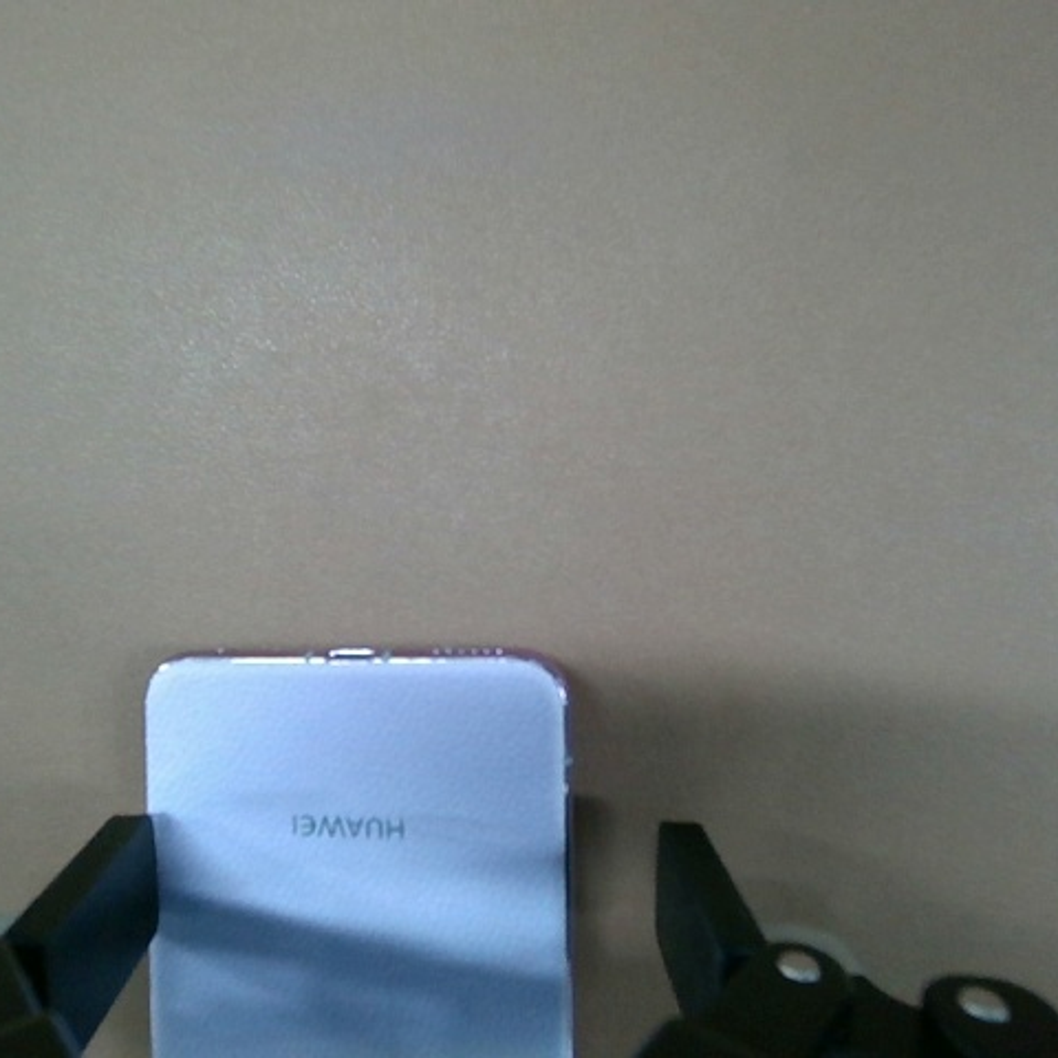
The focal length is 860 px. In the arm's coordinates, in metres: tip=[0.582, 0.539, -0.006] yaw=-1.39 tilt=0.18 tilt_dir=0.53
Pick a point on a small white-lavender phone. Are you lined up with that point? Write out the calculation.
Small white-lavender phone: at (355, 860)
Going straight down, the gripper lands at: (414, 842)
Error right in the image ≈ -0.008 m
Error up in the image ≈ 0.003 m
Image right, in the arm's axes = (cos(yaw), sin(yaw)) = (cos(-1.39), sin(-1.39)) = (0.180, -0.984)
Image up, in the arm's axes = (-sin(yaw), cos(yaw)) = (0.984, 0.180)
Move = error right × image right + error up × image up = -0.008 × (0.180, -0.984) + 0.003 × (0.984, 0.180) = (0.002, 0.008) m
Target = tip + move = (0.582, 0.539) + (0.002, 0.008) = (0.584, 0.547) m
Distance to move = √(0.002² + 0.008²) = 0.008 m
Lined up (within 0.02 m)? 0.008 < 0.02, so yes
